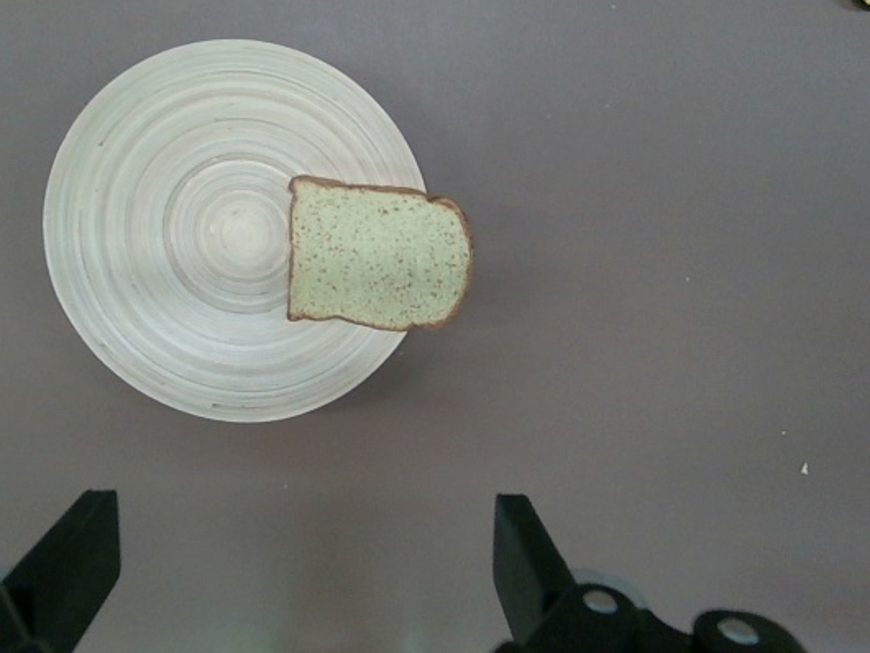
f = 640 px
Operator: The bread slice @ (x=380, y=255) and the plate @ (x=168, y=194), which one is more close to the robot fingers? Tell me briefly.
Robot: Go with the bread slice.
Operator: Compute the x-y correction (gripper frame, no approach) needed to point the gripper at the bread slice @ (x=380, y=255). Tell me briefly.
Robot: Move 1.3 inches right and 1.7 inches up.
